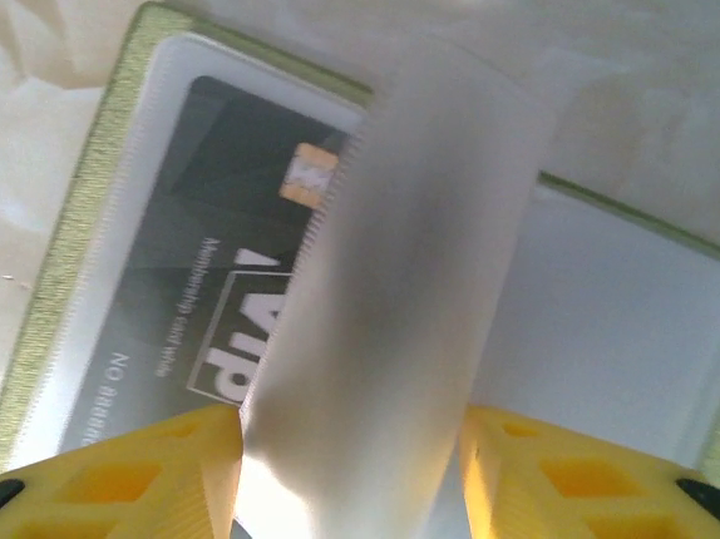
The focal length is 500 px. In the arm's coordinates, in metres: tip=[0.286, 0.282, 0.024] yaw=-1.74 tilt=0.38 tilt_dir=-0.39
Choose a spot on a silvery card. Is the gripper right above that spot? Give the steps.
Silvery card: at (386, 290)
Going straight down, the gripper lands at: (352, 429)
Error right in the image ~ 0.007 m
Error up in the image ~ 0.026 m
Image right, in the arm's axes = (cos(yaw), sin(yaw)) = (cos(-1.74), sin(-1.74)) = (-0.168, -0.986)
Image up, in the arm's axes = (-sin(yaw), cos(yaw)) = (0.986, -0.168)
Move = error right * image right + error up * image up = 0.007 * (-0.168, -0.986) + 0.026 * (0.986, -0.168) = (0.024, -0.011) m
Target = tip + move = (0.286, 0.282) + (0.024, -0.011) = (0.310, 0.271) m
Distance to move = sqrt(0.024**2 + (-0.011)**2) = 0.026 m
Lined up (within 0.02 m)? 0.026 >= 0.02, so no
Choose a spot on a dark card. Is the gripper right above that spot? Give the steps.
Dark card: at (187, 301)
Going straight down, the gripper lands at: (352, 429)
Error right in the image ~ -0.031 m
Error up in the image ~ 0.024 m
Image right, in the arm's axes = (cos(yaw), sin(yaw)) = (cos(-1.74), sin(-1.74)) = (-0.168, -0.986)
Image up, in the arm's axes = (-sin(yaw), cos(yaw)) = (0.986, -0.168)
Move = error right * image right + error up * image up = -0.031 * (-0.168, -0.986) + 0.024 * (0.986, -0.168) = (0.029, 0.027) m
Target = tip + move = (0.286, 0.282) + (0.029, 0.027) = (0.315, 0.309) m
Distance to move = sqrt(0.029**2 + 0.027**2) = 0.040 m
Lined up (within 0.02 m)? 0.040 >= 0.02, so no
